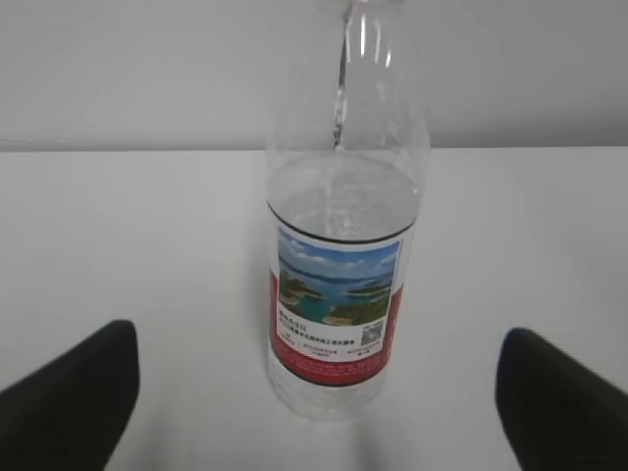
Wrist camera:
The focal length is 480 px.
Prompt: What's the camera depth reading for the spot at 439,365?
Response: Approximately 280 millimetres.

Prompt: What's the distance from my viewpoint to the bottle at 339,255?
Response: I'd say 175 millimetres.

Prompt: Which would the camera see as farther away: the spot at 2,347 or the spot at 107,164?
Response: I think the spot at 107,164.

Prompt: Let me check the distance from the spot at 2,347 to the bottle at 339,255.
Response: I get 222 millimetres.

